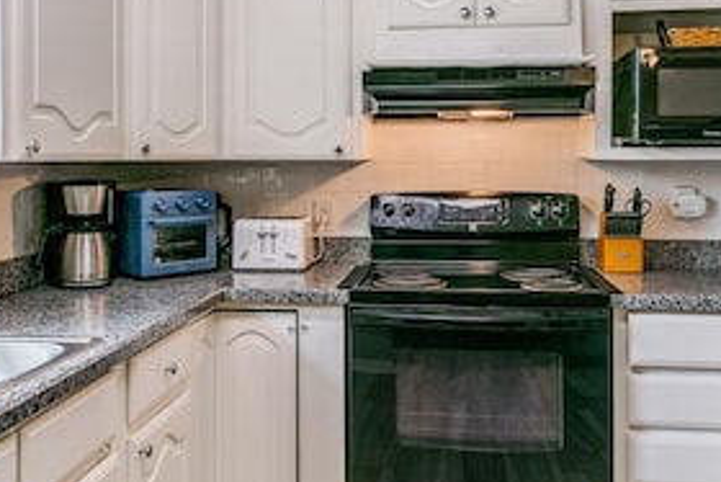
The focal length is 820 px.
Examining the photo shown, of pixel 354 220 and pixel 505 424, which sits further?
pixel 354 220

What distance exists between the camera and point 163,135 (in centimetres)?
265

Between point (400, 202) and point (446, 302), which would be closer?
point (446, 302)

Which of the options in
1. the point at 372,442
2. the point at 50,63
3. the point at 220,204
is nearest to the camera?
the point at 50,63

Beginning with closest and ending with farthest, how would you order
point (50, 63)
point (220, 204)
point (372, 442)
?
1. point (50, 63)
2. point (372, 442)
3. point (220, 204)

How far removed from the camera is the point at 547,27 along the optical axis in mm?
2642

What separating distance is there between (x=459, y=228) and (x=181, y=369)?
1.13 m

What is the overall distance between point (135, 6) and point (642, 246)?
1.87 metres

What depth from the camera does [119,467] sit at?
6.06ft

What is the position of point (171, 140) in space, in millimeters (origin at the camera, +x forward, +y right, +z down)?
(2680, -626, -336)

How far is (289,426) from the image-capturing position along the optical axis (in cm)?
257

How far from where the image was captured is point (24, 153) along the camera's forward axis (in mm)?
1975

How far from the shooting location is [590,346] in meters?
2.39

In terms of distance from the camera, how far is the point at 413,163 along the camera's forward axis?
10.0 ft

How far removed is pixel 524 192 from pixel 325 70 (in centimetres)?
84

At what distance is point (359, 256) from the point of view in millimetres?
3098

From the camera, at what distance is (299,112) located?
2797mm

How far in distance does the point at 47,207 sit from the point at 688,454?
2.10 m

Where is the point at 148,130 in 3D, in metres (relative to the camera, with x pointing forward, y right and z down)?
(2.60, -0.68, -0.36)

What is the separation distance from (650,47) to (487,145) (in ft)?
2.19

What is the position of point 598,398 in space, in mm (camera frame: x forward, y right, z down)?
(2406, 670, 435)

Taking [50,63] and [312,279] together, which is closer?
[50,63]

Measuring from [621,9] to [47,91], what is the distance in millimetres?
1787
